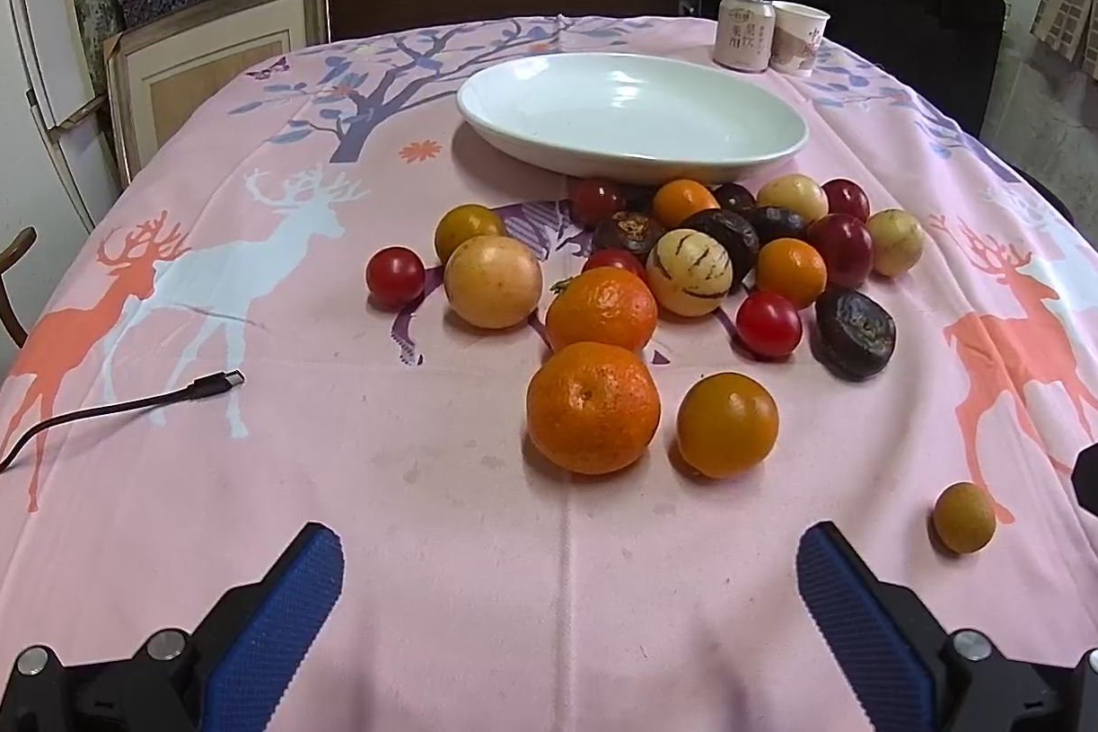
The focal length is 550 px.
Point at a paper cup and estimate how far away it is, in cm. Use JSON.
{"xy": [798, 24], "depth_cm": 49.6}
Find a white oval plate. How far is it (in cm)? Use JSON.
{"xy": [584, 113], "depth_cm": 40.6}
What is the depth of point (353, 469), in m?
0.20
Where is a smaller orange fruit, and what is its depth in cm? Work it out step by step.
Pixel: (609, 304)
Endpoints: (549, 308), (656, 310)
Size in pixels = √((656 - 549)² + (310 - 308)²) = 107 px
Real size ≈ 4.3 cm
Distance from the camera = focal length × real size / size in pixels = 550 × 4.3 / 107 = 22.1 cm
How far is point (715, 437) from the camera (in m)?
0.19
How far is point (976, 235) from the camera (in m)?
0.33
